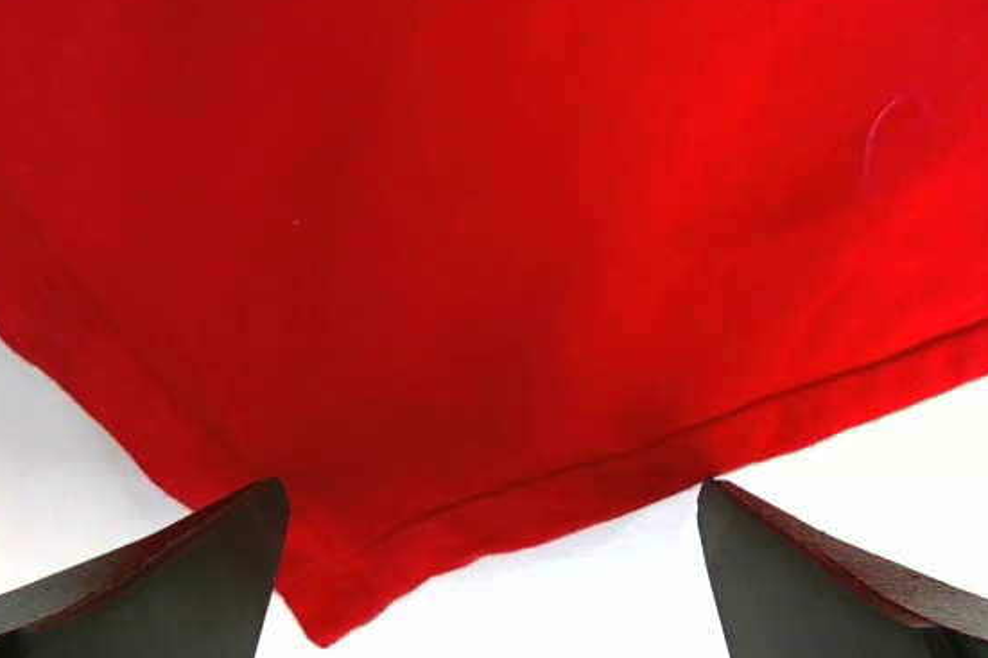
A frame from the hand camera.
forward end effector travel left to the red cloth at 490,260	17mm
